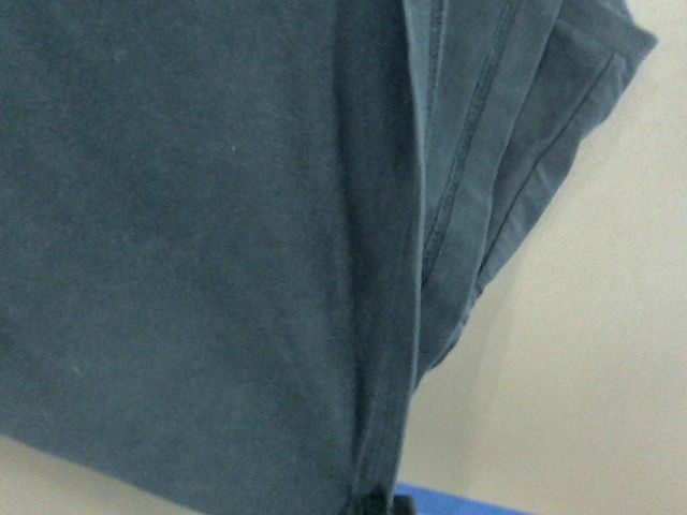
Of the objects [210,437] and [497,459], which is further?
[497,459]

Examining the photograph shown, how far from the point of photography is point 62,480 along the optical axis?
0.155 meters

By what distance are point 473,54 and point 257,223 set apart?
104 mm

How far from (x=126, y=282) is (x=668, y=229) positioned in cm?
21.8

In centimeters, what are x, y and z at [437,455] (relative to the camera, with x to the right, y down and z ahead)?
(3.5, 7.6, 18.8)

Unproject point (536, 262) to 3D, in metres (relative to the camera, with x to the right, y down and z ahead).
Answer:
(0.076, 0.003, 0.198)

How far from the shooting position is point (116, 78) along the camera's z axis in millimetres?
169

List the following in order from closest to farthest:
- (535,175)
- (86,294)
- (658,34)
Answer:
(86,294)
(535,175)
(658,34)

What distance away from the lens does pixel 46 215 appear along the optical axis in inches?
6.25

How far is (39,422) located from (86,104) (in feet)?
0.337

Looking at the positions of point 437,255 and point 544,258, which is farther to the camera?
point 544,258

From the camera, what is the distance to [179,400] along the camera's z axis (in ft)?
0.516

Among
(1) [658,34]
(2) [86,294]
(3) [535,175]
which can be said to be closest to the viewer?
(2) [86,294]

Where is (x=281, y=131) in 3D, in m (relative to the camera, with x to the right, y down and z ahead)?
(-0.023, -0.044, 0.177)

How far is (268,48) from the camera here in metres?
0.180

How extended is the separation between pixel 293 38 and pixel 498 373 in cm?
14.9

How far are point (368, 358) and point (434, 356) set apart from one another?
24mm

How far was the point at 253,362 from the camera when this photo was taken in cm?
16.3

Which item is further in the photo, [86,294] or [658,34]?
[658,34]

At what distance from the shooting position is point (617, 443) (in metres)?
0.207

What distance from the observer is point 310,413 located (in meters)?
0.162

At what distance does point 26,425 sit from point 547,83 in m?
0.217

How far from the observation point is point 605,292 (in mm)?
206
